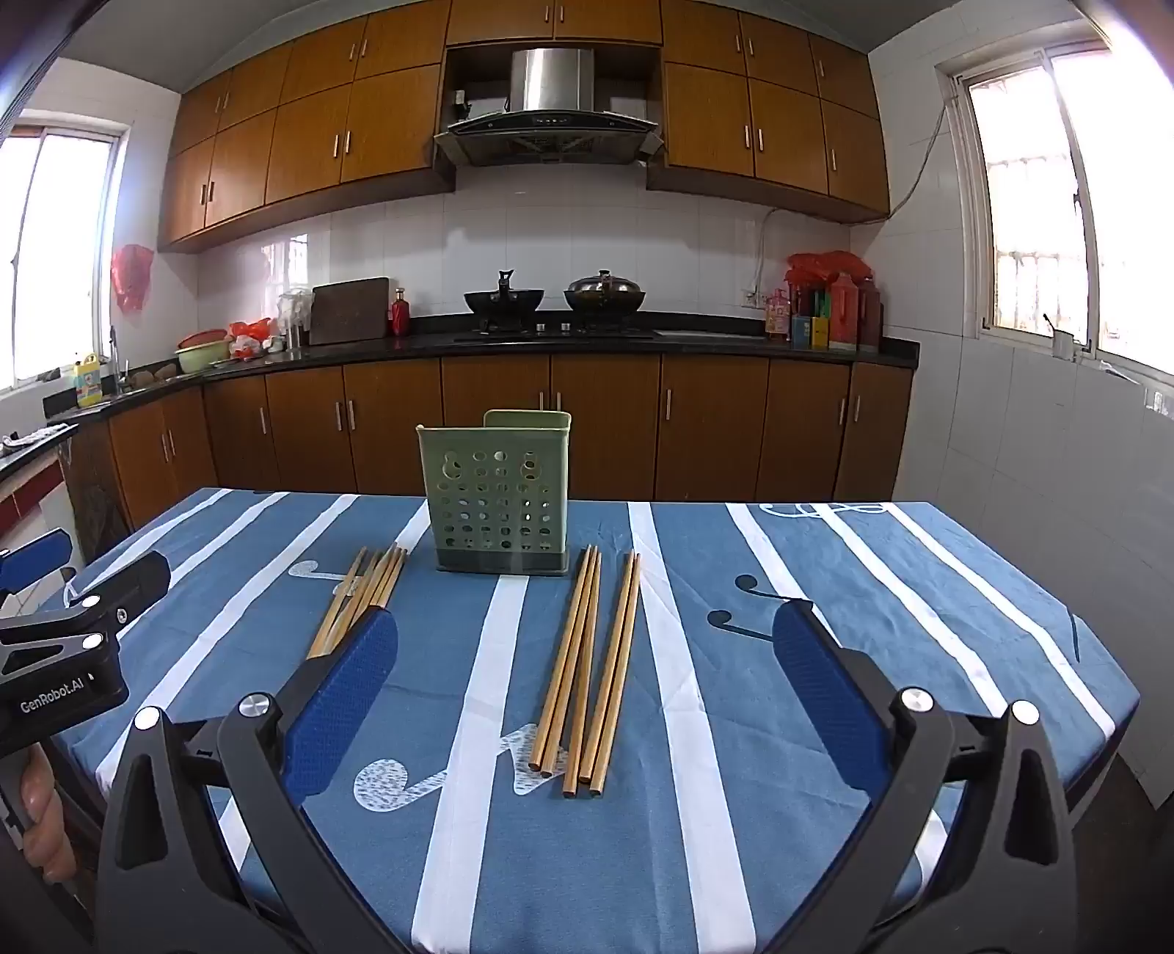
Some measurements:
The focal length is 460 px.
Query: Width of the green perforated utensil holder at pixel x=495, y=481 greater than 5.6 cm? Yes or no?
Result: yes
Query: nearer the camera? the green perforated utensil holder at pixel x=495, y=481 or the blue striped cloth at pixel x=723, y=809
Tell me briefly.
Result: Closer: the blue striped cloth
Query: Estimate the distance that separates the wooden chopstick at pixel x=633, y=584 and the green perforated utensil holder at pixel x=495, y=481. (in cm) Answer in a sentence.
Result: The distance is about 15.3 cm.
